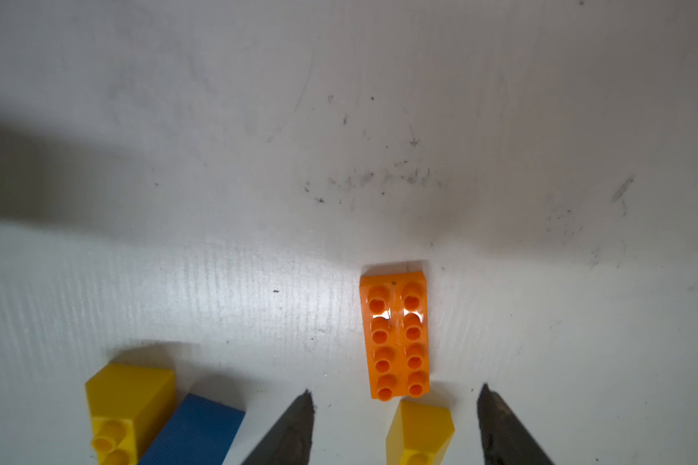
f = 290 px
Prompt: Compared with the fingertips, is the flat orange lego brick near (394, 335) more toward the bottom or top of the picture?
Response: Top

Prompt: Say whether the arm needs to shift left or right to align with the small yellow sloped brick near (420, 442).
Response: Right

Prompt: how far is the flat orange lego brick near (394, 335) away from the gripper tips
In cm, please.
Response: 5.0 centimetres

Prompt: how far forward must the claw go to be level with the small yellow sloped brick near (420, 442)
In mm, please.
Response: 32 millimetres

